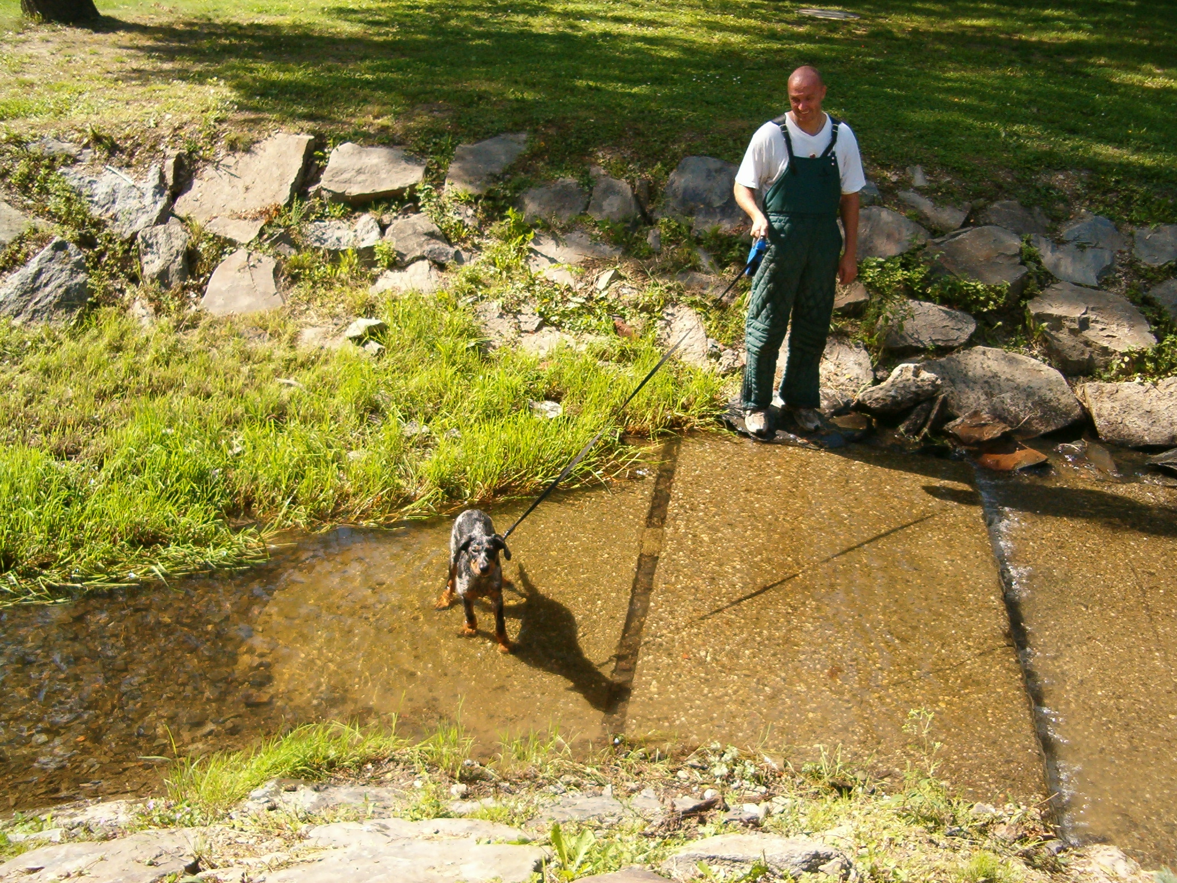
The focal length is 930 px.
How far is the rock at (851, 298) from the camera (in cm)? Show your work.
Edge pixels: (834, 298), (869, 298)
Real span ≈ 26.4 cm
Span in the image = 869 - 834 = 35 px
Distance from the camera = focal length × real span / span in the image = 930 × 26.4 / 35 = 701.5 cm
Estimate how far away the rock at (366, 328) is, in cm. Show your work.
Edge pixels: (344, 334), (385, 323)
Real span ≈ 30.5 cm
Span in the image = √((385 - 344)² + (334 - 323)²) = 42 px
Distance from the camera = focal length × real span / span in the image = 930 × 30.5 / 42 = 675.4 cm
